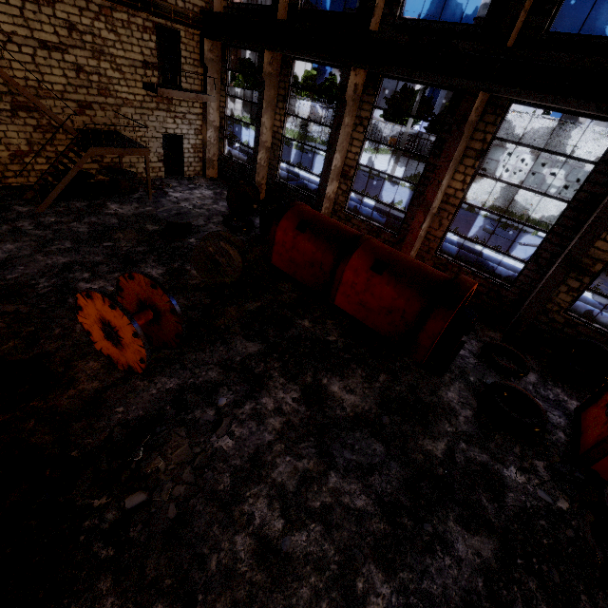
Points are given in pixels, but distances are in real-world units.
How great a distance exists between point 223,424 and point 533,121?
34.4 metres

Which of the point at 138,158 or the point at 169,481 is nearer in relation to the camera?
the point at 169,481

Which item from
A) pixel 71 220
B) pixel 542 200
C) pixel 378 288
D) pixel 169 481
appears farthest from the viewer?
pixel 542 200

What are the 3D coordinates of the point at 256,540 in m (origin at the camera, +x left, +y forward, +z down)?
(0.72, 4.59, 3.56)

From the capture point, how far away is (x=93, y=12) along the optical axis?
11742mm

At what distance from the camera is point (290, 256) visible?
1060 centimetres

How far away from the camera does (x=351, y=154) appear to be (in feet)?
42.0

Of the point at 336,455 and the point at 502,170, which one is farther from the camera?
the point at 502,170

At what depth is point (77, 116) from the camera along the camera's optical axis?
42.4ft

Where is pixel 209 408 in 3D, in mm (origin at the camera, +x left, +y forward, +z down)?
(1931, 6211, 2125)

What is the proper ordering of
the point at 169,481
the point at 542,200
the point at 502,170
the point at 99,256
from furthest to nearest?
the point at 502,170 → the point at 542,200 → the point at 99,256 → the point at 169,481

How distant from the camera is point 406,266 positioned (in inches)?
340

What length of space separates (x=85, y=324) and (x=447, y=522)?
796 centimetres

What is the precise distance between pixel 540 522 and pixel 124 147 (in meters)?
16.9

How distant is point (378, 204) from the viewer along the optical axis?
899 inches

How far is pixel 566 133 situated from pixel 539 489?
101ft

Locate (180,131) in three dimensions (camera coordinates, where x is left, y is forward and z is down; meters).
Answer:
(6.63, 16.38, -9.29)

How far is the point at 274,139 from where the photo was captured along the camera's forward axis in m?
15.1

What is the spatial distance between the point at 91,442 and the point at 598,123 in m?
103

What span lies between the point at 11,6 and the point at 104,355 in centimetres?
1300

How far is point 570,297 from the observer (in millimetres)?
9625

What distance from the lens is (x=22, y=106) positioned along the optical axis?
11.6 metres

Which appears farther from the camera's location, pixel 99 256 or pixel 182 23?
pixel 182 23
